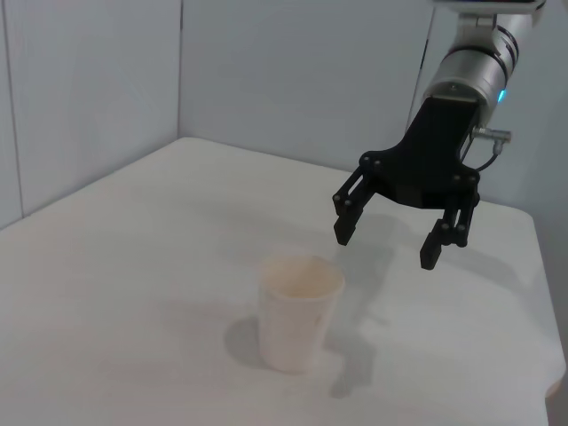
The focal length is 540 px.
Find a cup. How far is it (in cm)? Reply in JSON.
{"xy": [301, 311], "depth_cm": 41.3}
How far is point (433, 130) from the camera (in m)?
0.454
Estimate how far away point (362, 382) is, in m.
0.457
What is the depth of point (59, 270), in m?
0.545
